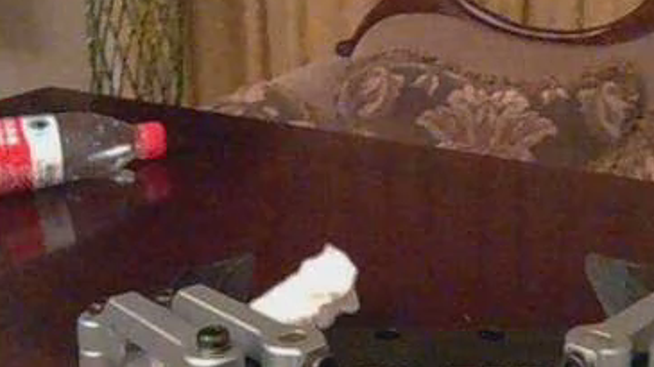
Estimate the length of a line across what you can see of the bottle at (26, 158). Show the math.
Physical size: about 5.7 cm
Edge pixels: (21, 117), (31, 188)
Size in the image = sqrt((31 - 21)^2 + (188 - 117)^2) = 72 px
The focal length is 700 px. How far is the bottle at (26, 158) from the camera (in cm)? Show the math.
Depth = focal length * physical size / size in the image = 700 * 5.7 / 72 = 55.4 cm
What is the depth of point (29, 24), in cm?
277.9
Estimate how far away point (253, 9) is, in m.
2.774
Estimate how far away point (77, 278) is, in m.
0.445
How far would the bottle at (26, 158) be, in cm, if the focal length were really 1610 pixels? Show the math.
Depth = focal length * physical size / size in the image = 1610 * 5.7 / 72 = 127.5 cm
